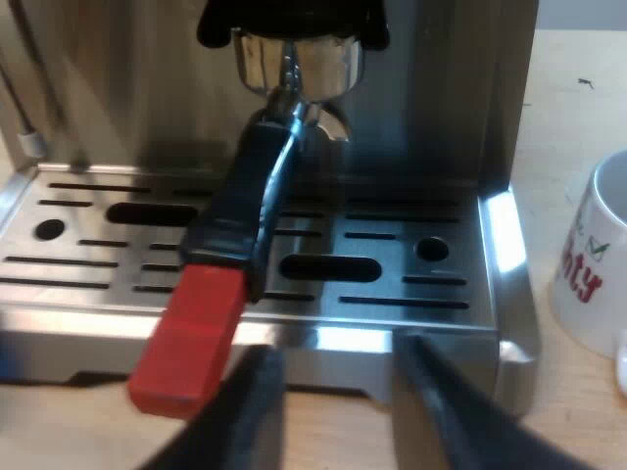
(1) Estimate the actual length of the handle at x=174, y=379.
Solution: About 49 mm.
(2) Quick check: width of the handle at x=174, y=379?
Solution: Close to 23 mm.
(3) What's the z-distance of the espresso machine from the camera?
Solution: 376 mm.
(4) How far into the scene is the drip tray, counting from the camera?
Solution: Approximately 332 mm.
